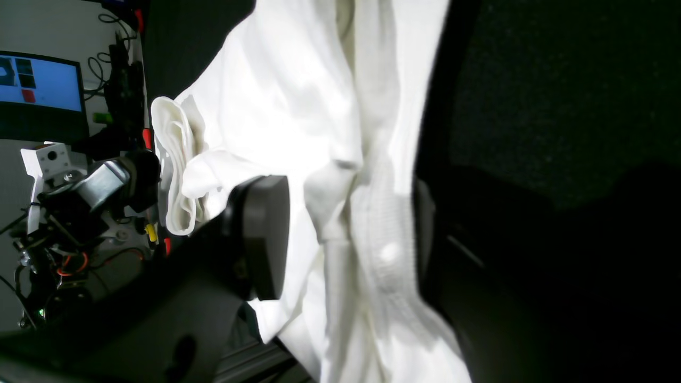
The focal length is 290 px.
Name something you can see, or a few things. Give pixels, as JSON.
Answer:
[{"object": "t-shirt", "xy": [298, 96]}, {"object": "monitor", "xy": [36, 90]}]

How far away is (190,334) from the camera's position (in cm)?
6.1

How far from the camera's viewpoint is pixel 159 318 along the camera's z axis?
5.3 cm
